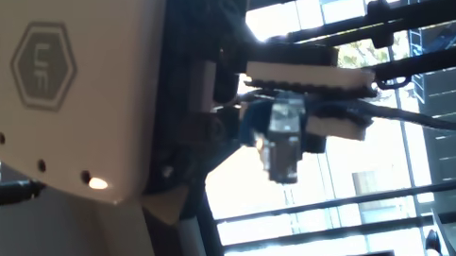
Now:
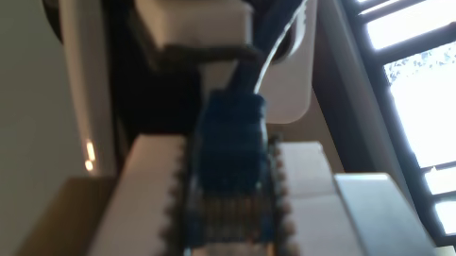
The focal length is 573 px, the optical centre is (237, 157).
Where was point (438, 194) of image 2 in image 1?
[227, 245]
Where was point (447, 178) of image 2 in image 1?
[234, 230]
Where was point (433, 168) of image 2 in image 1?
[224, 221]
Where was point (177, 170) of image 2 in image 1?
moved
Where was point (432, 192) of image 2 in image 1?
[222, 243]
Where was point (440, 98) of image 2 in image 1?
[234, 157]
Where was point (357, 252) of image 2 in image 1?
moved
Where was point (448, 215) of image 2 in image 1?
out of view
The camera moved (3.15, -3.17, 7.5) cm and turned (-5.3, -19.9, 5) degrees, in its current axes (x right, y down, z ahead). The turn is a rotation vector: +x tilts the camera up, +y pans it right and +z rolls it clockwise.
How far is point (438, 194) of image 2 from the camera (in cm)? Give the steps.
In image 1: (227, 245)
Lens distortion: small
Corrected for the turn = (227, 245) rotated by (5.3, 19.9, -5) degrees = (438, 186)
Disparity in y = 186 - 194 = -8 px, too small to triangulate
Estimated depth ~ 252.8 cm
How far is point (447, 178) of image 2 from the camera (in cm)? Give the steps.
In image 1: (234, 230)
Lens distortion: small
Corrected for the turn = (234, 230) rotated by (5.3, 19.9, -5) degrees = (445, 170)
Disparity in y = 170 - 178 = -8 px, too small to triangulate
Estimated depth ~ 249.9 cm
